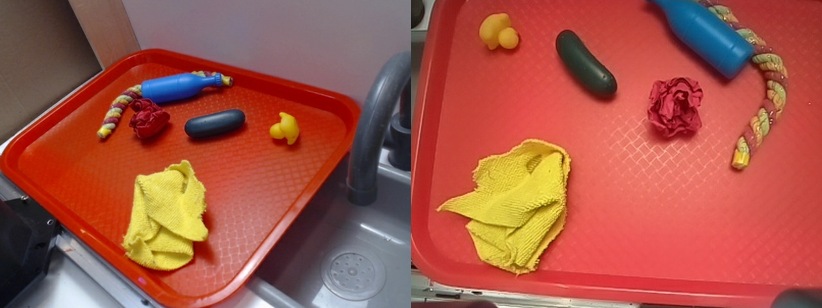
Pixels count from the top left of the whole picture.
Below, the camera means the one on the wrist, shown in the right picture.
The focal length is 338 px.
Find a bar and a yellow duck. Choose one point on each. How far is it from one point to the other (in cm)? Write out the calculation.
Bar: pixel (584, 63), depth ≈ 28.7 cm
Yellow duck: pixel (499, 33), depth ≈ 29.6 cm
Offset across the image ≈ 8.5 cm
Depth offset = 29.6 - 28.7 = 0.9 cm
Straight-line distance = √(offset across the image² + depth offset²) = √(8.5² + 0.9²) = 8.5 cm
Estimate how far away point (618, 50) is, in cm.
30.6
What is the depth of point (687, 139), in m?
0.30
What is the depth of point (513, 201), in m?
0.26
